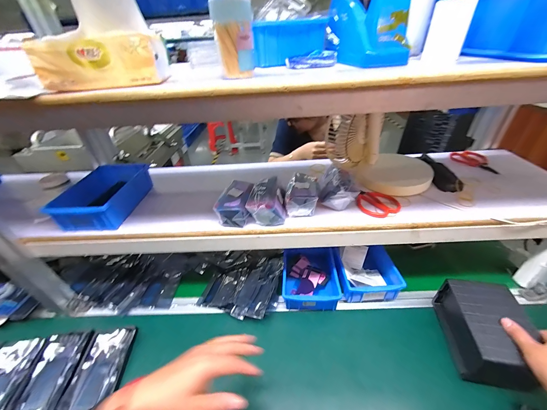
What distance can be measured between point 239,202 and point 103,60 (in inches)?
11.01

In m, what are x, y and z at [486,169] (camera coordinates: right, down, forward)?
(0.538, -0.090, 0.586)

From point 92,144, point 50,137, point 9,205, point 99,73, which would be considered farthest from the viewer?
point 50,137

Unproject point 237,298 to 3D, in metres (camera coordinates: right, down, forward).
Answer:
(-0.085, 0.222, 0.548)

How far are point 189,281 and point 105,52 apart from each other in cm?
54.1

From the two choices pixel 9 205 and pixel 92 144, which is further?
pixel 92 144

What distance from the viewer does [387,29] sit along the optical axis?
0.997 feet

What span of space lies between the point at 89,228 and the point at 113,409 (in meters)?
0.351

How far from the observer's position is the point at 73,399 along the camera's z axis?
42.9cm

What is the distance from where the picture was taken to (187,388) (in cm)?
27.7

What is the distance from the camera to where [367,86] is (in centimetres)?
27.4

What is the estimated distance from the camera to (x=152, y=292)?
60.9cm

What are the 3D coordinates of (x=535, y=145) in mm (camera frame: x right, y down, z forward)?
(1958, -448, 1731)

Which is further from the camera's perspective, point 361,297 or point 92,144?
point 92,144

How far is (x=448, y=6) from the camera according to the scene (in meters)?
0.310

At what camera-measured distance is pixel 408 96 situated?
1.047ft

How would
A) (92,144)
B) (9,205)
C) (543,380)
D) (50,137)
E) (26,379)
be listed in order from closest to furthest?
(543,380) < (26,379) < (9,205) < (92,144) < (50,137)

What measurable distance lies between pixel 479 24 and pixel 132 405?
70.0cm

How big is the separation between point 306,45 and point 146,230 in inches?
18.81

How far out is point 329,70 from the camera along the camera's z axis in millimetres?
346

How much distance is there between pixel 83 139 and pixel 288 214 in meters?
0.648

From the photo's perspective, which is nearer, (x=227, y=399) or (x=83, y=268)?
(x=227, y=399)

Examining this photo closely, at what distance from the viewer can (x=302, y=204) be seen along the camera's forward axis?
0.462m
